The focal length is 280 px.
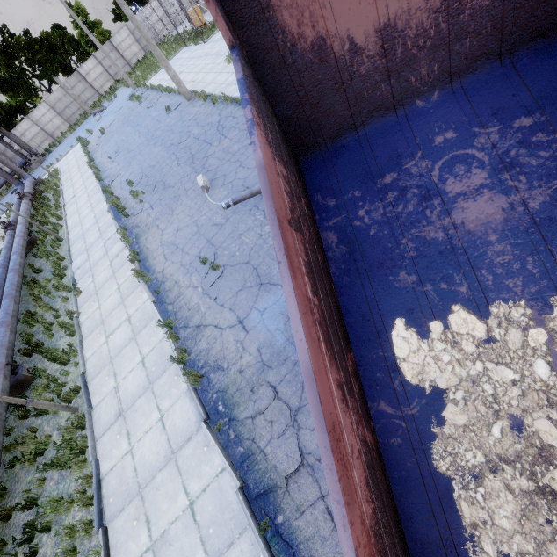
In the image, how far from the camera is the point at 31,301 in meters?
13.3

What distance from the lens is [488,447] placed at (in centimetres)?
224

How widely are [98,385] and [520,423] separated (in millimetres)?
9698

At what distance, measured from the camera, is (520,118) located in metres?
2.60

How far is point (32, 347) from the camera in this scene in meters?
10.8

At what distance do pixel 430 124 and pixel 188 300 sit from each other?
24.0 ft

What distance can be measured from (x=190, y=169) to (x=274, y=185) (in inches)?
496

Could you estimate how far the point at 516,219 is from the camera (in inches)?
97.4

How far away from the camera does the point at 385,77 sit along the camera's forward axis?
282 cm

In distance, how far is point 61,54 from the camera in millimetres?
39316

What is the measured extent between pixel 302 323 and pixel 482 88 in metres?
3.07

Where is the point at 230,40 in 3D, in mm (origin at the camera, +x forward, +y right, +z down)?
(2334, -400, -1980)

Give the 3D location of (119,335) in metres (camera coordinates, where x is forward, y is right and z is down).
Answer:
(9.14, -5.19, 1.84)

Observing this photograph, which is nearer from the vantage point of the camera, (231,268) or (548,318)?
(548,318)

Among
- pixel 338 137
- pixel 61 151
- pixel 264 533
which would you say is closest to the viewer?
pixel 338 137

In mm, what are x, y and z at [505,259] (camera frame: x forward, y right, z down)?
(2452, 1974, -165)

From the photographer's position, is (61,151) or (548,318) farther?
(61,151)

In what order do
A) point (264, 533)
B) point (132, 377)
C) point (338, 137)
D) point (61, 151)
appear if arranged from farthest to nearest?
1. point (61, 151)
2. point (132, 377)
3. point (264, 533)
4. point (338, 137)

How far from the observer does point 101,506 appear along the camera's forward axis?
6.20m

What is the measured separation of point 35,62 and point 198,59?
26170 millimetres

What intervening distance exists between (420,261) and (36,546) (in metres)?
9.89

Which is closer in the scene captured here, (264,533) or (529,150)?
(529,150)

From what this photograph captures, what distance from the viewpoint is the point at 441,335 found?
2.51 metres
